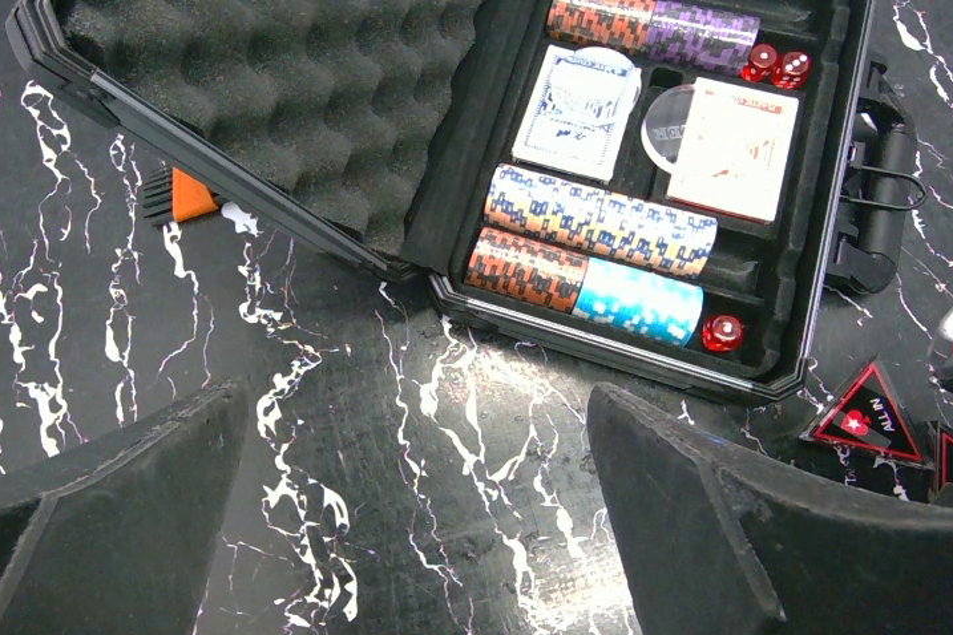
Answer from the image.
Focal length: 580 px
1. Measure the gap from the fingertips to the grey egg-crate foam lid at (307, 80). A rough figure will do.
21 centimeters
